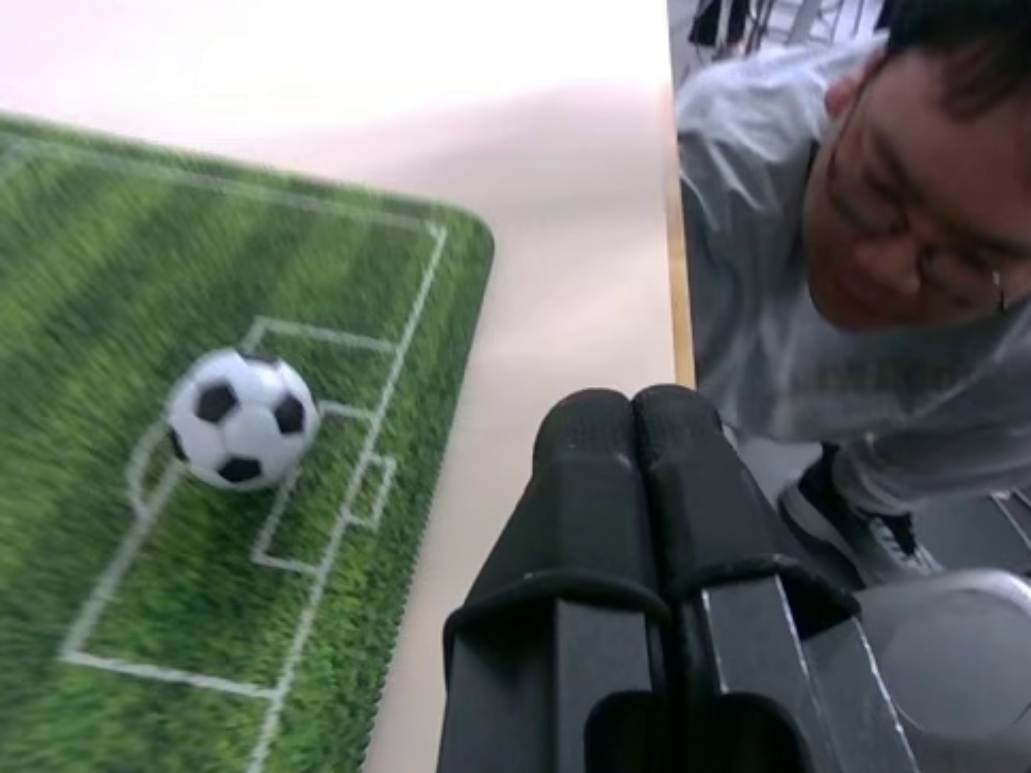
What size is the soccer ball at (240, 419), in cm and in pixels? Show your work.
Physical size ≈ 2.2 cm
Edges: (190, 471), (292, 368)
Size in the image = √((292 - 190)² + (471 - 368)²) = 145 px
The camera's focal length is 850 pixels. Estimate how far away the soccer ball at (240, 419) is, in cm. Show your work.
Depth = focal length · physical size / size in the image = 850 · 2.2 / 145 = 12.9 cm
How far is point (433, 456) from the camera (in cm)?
14.5
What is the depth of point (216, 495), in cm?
13.2
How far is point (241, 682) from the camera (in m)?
0.11
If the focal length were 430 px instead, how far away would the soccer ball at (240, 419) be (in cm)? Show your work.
Depth = focal length · physical size / size in the image = 430 · 2.2 / 145 = 6.5 cm
